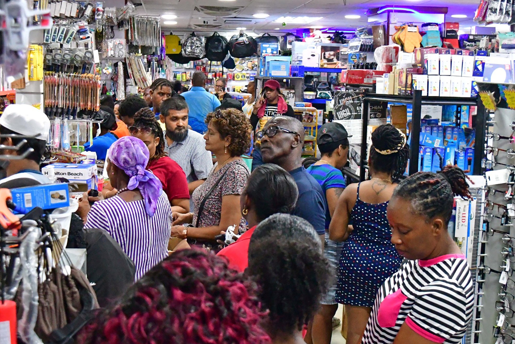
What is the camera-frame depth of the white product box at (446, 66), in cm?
383.4
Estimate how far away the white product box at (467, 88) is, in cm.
382.8
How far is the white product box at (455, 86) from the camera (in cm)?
378.9
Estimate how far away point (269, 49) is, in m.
9.03
